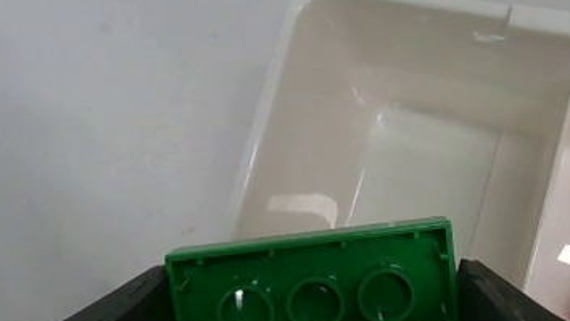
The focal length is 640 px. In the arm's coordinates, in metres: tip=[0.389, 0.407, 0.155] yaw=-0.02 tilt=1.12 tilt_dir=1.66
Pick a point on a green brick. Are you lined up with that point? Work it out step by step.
Green brick: pixel (345, 299)
Spot straight below the gripper: (317, 277)
Offset right in the picture: about 0.009 m
Offset up in the picture: about -0.006 m
Picture right, in the arm's axes = (cos(yaw), sin(yaw)) = (cos(-0.02), sin(-0.02)) = (1.000, -0.020)
Picture up, in the arm's axes = (-sin(yaw), cos(yaw)) = (0.020, 1.000)
Move = offset right * picture right + offset up * picture up = 0.009 * (1.000, -0.020) + (-0.006) * (0.020, 1.000) = (0.009, -0.006) m
Target = tip + move = (0.389, 0.407) + (0.009, -0.006) = (0.398, 0.401) m
Distance to move = sqrt(0.009^2 + (-0.006)^2) = 0.011 m
Lined up (within 0.02 m)? 0.011 < 0.02, so yes
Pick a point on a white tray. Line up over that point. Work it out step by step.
White tray: pixel (413, 105)
Spot straight below the gripper: (317, 277)
Offset right in the picture: about 0.012 m
Offset up in the picture: about 0.084 m
Picture right, in the arm's axes = (cos(yaw), sin(yaw)) = (cos(-0.02), sin(-0.02)) = (1.000, -0.020)
Picture up, in the arm's axes = (-sin(yaw), cos(yaw)) = (0.020, 1.000)
Move = offset right * picture right + offset up * picture up = 0.012 * (1.000, -0.020) + 0.084 * (0.020, 1.000) = (0.014, 0.084) m
Target = tip + move = (0.389, 0.407) + (0.014, 0.084) = (0.403, 0.491) m
Distance to move = sqrt(0.014^2 + 0.084^2) = 0.085 m
Lined up before moving (within 0.02 m)? 0.085 >= 0.02, so no
